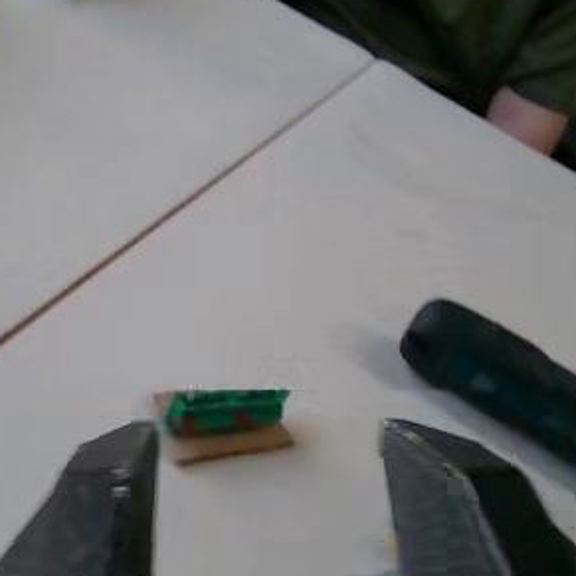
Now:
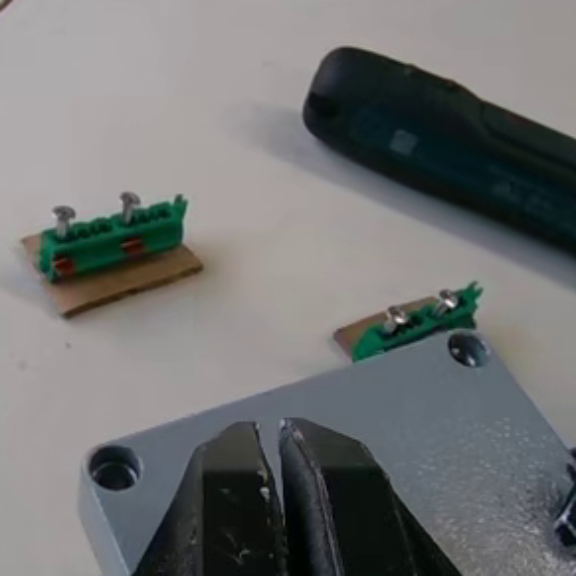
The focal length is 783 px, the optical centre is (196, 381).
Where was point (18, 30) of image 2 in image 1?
[173, 231]
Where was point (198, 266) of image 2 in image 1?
[290, 441]
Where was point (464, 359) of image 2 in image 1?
hidden
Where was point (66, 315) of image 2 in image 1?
[179, 463]
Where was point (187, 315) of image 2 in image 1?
[276, 480]
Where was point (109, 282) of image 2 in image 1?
[219, 442]
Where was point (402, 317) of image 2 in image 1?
hidden
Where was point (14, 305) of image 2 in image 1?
hidden
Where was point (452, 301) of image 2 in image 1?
hidden
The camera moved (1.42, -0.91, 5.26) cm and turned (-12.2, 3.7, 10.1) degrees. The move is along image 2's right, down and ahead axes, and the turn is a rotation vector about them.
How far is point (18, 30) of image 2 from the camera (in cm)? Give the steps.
Same point in image 1: (173, 231)
Lens distortion: small
Without the rotation = (173, 231) rotated by (12.2, -3.7, -10.1) degrees = (76, 59)
Shift in x = 76 − 18 = 58 px
Pixels from centre = 76 − 196 = -120 px
Depth = (focal length × move right − pixels from centre × move ahead) / shift = (783 × 1.42 − (-120) × 5.26) / 58 = (1111.86 − (-631.2)) / 58 = 1743.06 / 58 = 30.1 cm
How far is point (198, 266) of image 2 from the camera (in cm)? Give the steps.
Same point in image 1: (290, 441)
Lens distortion: small
Without the rotation = (290, 441) rotated by (12.2, -3.7, -10.1) degrees = (234, 261)
Shift in x = 234 − 198 = 36 px
Pixels from centre = 234 − 196 = 38 px
Depth = (focal length × move right − pixels from centre × move ahead) / shift = (783 × 1.42 − 38 × 5.26) / 36 = (1111.86 − 199.88) / 36 = 911.98 / 36 = 25.3 cm
